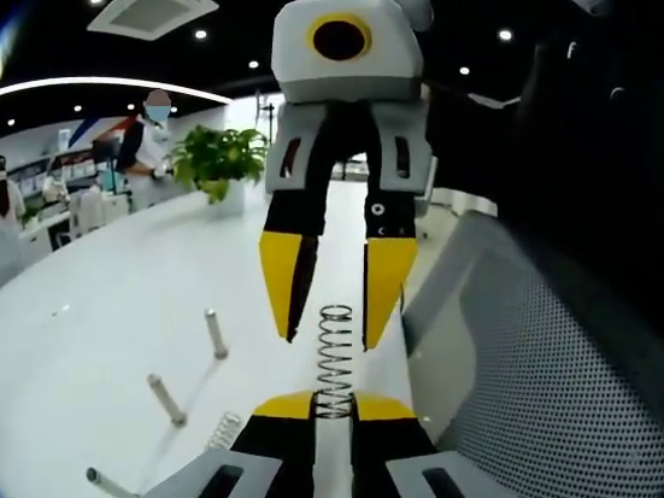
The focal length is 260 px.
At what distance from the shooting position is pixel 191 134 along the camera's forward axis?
726 mm

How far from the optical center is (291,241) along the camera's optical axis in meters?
0.110

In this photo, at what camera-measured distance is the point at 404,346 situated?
265mm

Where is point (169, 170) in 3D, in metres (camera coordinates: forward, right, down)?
(1.312, -1.014, -0.511)

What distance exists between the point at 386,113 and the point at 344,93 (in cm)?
2.6

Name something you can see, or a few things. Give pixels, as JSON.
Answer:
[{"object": "thin wire spring", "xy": [334, 358]}]

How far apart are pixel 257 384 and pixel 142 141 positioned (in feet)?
5.366

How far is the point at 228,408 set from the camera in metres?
0.178

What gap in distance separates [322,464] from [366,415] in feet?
0.359

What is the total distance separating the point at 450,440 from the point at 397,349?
0.122 metres

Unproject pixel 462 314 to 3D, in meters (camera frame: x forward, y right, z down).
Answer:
(0.226, 0.130, 0.063)

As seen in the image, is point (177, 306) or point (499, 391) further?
point (177, 306)

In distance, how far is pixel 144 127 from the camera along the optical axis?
1.120m

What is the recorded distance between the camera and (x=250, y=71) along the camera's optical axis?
3615 mm

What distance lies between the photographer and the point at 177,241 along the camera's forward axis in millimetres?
600

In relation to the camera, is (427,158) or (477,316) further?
(477,316)

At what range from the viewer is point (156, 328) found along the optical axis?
0.267 m
